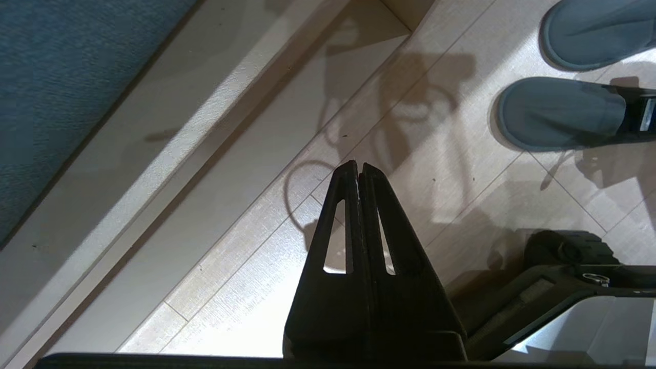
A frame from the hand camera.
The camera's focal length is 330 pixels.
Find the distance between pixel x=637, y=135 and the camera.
486 mm
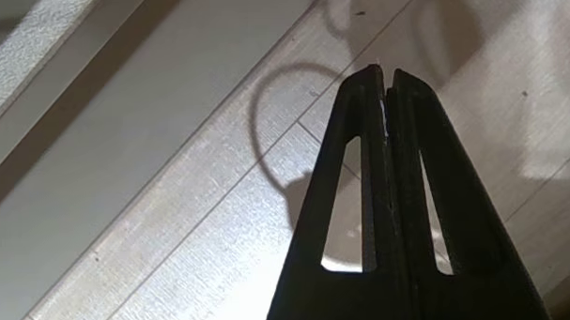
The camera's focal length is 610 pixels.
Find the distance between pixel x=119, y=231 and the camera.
574 mm
